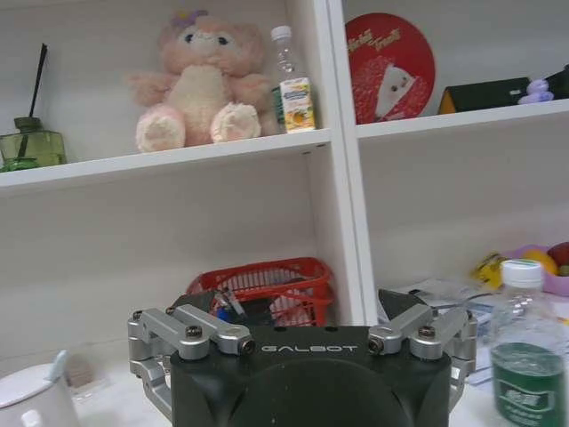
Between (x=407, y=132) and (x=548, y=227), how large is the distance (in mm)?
525

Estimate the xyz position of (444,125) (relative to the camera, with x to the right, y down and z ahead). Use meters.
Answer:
(0.233, -0.129, 0.491)

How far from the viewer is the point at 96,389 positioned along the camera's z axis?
536 mm

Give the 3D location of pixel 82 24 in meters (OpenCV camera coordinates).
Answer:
(-0.376, -0.365, 0.655)

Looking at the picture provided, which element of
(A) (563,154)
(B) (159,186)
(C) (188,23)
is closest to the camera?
(C) (188,23)

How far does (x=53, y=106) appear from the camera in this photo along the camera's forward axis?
66.6cm

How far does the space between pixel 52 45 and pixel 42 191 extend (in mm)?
278

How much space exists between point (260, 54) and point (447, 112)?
369 mm

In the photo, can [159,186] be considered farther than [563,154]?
No

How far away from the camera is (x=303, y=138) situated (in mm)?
479

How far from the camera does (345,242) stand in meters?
0.500

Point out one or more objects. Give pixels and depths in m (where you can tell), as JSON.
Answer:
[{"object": "pink plush bear", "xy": [197, 82], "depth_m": 0.578}, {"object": "red mesh basket", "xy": [268, 288]}]

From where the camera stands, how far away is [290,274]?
2.397ft

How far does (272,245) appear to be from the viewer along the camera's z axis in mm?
733

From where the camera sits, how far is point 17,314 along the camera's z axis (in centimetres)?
70.0

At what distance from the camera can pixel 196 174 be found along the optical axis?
0.703 meters

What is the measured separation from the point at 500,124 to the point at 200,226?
1.943 ft

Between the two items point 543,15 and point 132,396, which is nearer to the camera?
point 132,396
